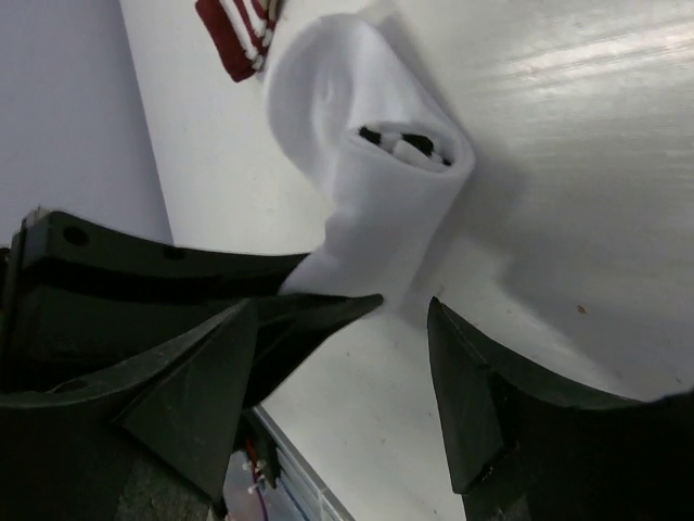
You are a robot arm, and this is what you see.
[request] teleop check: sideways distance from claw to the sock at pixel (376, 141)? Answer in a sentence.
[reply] Centering the tool tip on the sock at pixel (376, 141) calls for a sideways translation of 1.2 cm to the right.
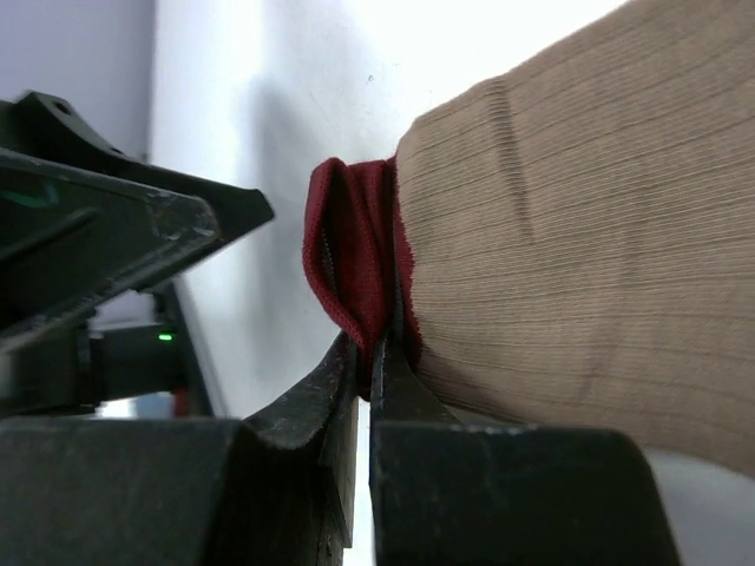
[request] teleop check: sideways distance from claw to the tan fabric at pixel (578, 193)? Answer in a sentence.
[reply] Centering the tool tip on the tan fabric at pixel (578, 193) calls for a sideways translation of 4.3 cm to the right.
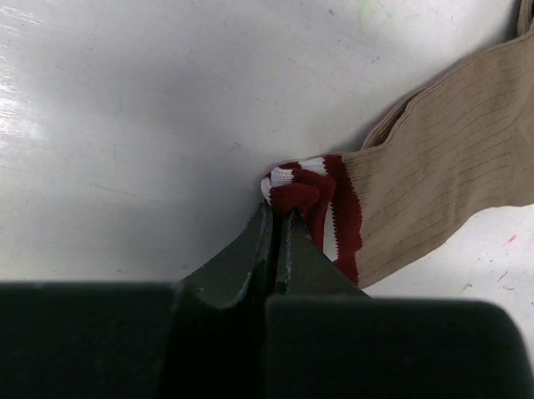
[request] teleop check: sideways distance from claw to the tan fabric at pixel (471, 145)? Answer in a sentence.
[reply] Centering the tool tip on the tan fabric at pixel (471, 145) calls for a sideways translation of 8.6 cm to the right.
